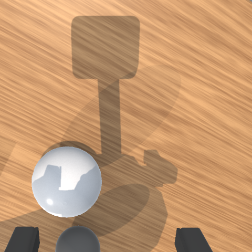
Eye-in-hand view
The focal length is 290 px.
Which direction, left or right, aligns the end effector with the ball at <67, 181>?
left
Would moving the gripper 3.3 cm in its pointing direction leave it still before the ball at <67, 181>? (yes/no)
yes
